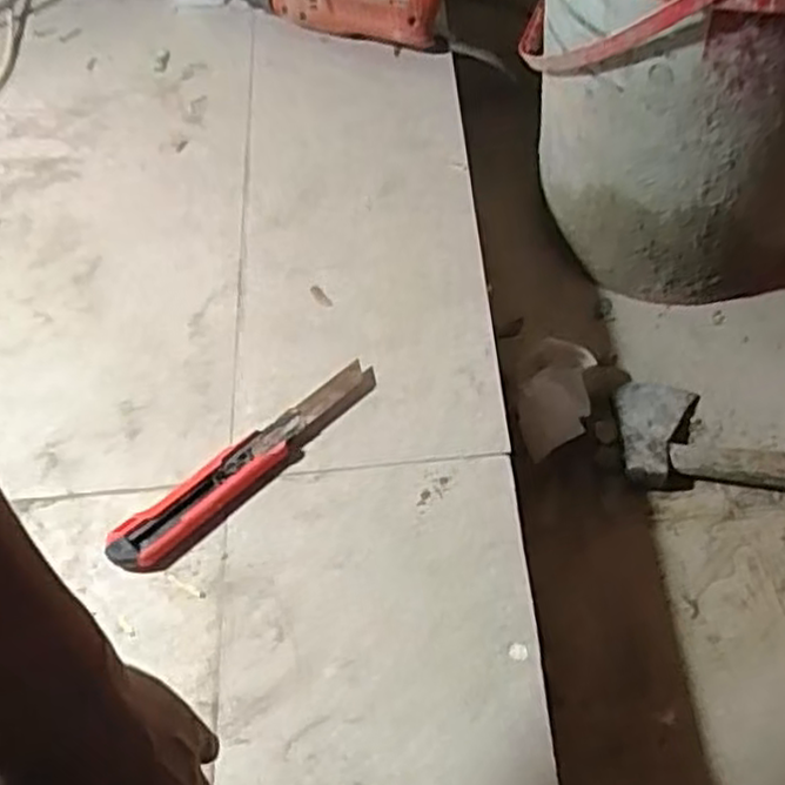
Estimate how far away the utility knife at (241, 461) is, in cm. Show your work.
Opposite edges: (111, 563), (374, 375)
Actual size across the line of sight ≈ 22.3 cm
Size in the image = √((374 - 111)² + (563 - 375)²) = 323 px
Focal length ≈ 840 px
Distance from the camera = focal length × actual size / size in the image = 840 × 22.3 / 323 = 58.0 cm
